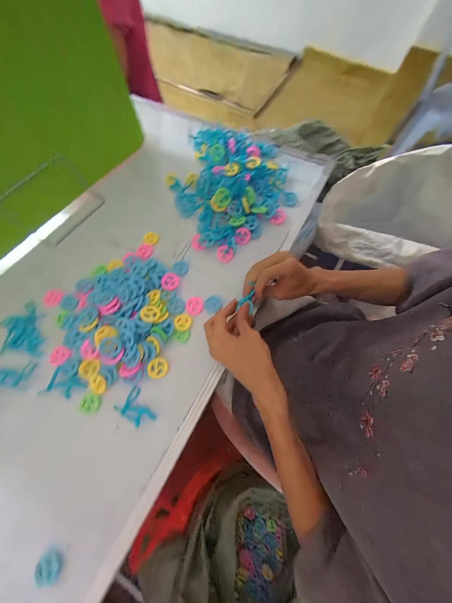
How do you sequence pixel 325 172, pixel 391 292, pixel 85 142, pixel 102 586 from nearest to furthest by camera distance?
pixel 102 586 → pixel 391 292 → pixel 325 172 → pixel 85 142

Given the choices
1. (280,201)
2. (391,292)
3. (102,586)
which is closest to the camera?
(102,586)

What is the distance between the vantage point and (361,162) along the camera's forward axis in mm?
994

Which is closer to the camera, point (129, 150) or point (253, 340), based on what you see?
point (253, 340)

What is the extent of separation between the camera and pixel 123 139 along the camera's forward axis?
0.507 metres

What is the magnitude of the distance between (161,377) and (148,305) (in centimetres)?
11.6

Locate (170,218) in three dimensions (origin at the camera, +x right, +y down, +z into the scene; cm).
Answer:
(-19.4, -29.1, 70.8)

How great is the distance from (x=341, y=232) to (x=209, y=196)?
0.969 feet

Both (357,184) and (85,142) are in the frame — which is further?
(85,142)

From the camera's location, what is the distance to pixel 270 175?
0.425m

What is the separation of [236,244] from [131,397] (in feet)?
1.025

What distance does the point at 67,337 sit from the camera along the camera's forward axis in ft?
1.082

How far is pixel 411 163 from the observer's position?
1.356 feet

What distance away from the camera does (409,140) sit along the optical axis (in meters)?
1.020

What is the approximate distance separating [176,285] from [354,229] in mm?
390

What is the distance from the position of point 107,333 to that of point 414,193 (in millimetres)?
740

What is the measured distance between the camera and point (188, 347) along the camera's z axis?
329 millimetres

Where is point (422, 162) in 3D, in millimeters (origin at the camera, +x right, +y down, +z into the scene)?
(399, -281, 408)

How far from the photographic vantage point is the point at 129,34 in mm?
549

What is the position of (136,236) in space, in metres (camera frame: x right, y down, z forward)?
(-0.328, -0.239, 0.741)

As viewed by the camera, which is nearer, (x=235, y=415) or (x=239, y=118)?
(x=235, y=415)

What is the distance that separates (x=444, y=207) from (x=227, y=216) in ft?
1.911

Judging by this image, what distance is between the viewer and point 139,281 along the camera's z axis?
0.340m
